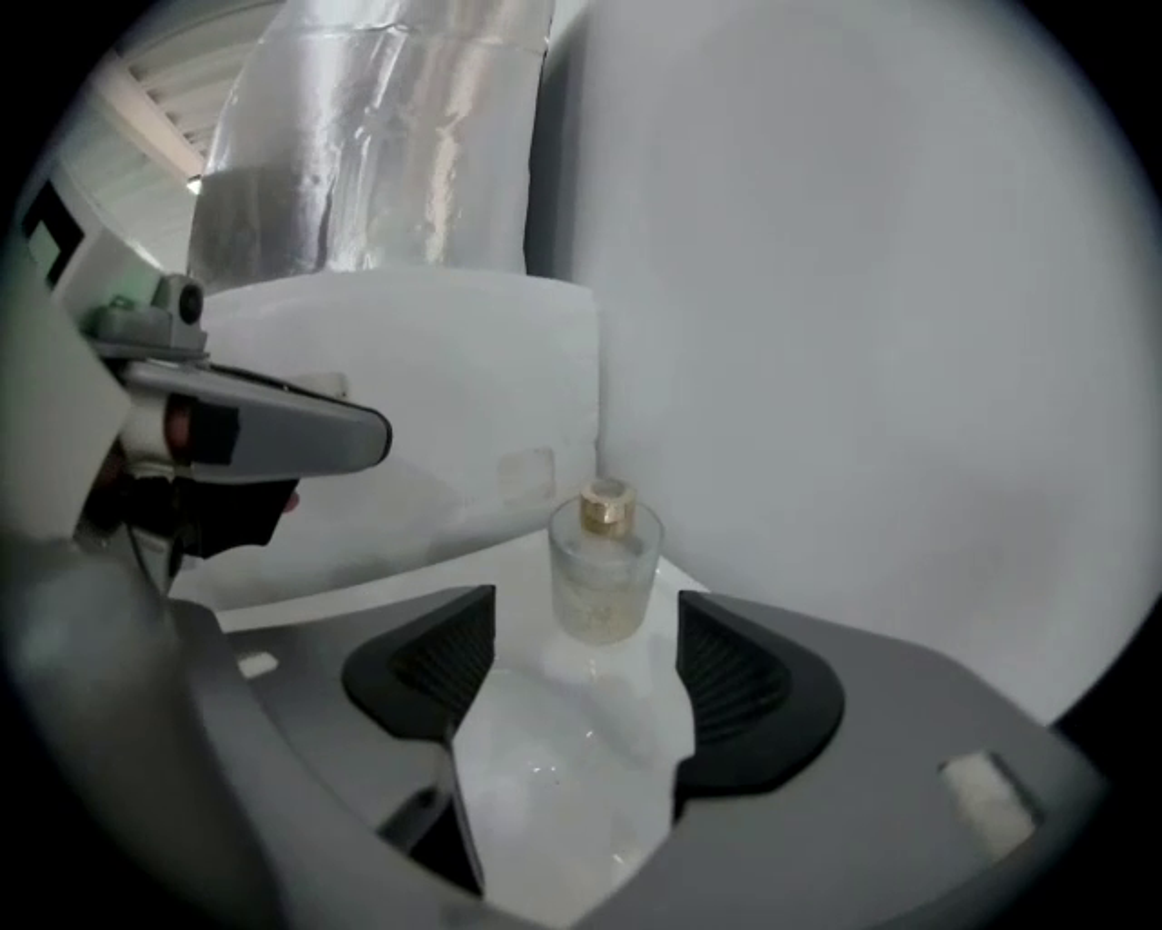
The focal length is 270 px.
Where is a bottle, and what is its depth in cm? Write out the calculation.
Pixel: (603, 573)
Opposite edges: (551, 561), (658, 561)
Apparent size = 658 − 551 = 107 px
Physical size ≈ 5.8 cm
Depth = focal length × physical size / apparent size = 270 × 5.8 / 107 = 14.6 cm
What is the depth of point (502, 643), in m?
0.151
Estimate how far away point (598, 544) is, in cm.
13.8
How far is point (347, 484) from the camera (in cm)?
17.1
